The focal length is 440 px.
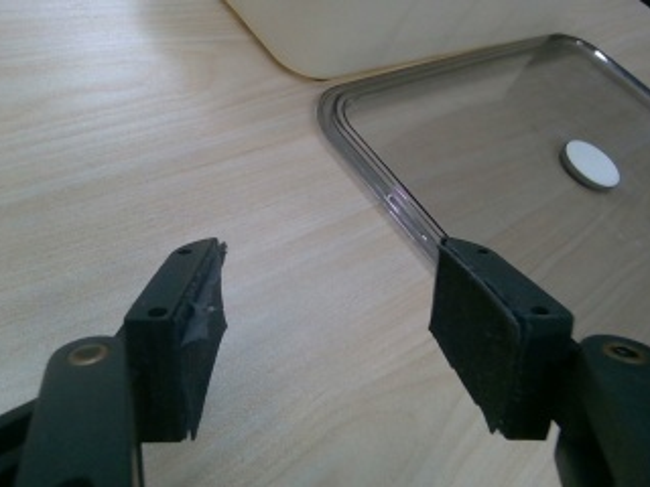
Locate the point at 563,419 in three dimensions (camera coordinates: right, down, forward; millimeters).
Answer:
(38, 28, 73)

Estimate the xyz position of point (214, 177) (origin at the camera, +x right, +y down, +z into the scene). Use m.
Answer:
(-0.045, -0.027, 0.176)

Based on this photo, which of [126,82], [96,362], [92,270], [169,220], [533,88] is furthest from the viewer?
[533,88]

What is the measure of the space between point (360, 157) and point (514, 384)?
152 mm

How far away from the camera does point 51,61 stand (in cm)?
17.7

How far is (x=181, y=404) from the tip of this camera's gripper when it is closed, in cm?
5.2

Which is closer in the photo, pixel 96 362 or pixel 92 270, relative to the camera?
pixel 96 362

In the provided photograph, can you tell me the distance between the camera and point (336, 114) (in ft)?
0.729

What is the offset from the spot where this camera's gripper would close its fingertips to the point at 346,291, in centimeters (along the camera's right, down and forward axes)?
(0.8, 1.1, 5.6)

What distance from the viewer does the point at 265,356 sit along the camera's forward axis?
5.68 inches

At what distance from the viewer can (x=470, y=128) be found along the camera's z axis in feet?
0.852

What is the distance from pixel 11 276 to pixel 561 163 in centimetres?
28.5

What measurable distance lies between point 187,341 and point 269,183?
0.119 metres

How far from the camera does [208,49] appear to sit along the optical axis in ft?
0.709

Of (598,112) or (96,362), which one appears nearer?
(96,362)

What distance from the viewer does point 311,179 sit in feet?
0.636

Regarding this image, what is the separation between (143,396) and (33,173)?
0.392 feet

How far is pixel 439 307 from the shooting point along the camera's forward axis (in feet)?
0.330

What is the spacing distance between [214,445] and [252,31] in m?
0.198

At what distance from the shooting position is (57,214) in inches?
5.67

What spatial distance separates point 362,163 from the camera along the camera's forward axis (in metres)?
0.211

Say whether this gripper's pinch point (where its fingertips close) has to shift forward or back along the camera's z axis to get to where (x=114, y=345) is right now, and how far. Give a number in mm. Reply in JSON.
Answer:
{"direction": "back", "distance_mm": 48}

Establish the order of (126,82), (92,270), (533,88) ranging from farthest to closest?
(533,88) → (126,82) → (92,270)

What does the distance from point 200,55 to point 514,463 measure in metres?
0.217

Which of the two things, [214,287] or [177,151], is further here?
[177,151]

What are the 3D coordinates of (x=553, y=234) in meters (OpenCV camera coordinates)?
(0.115, -0.005, 0.234)

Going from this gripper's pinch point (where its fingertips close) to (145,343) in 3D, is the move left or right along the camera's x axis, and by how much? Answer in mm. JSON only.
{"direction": "left", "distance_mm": 28}
